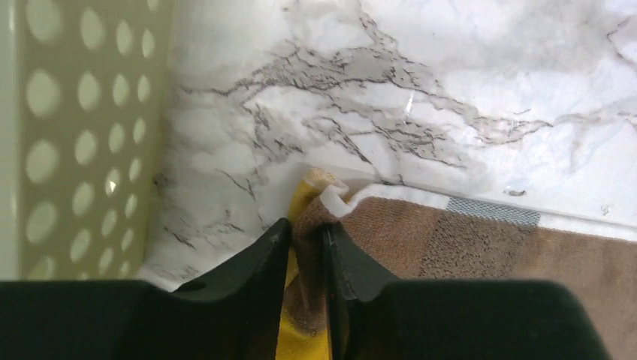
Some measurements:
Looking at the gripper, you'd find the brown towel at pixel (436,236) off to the right in this shot.
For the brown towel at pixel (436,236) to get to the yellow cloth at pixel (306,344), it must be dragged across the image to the left.
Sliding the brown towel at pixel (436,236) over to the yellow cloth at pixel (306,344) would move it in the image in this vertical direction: down.
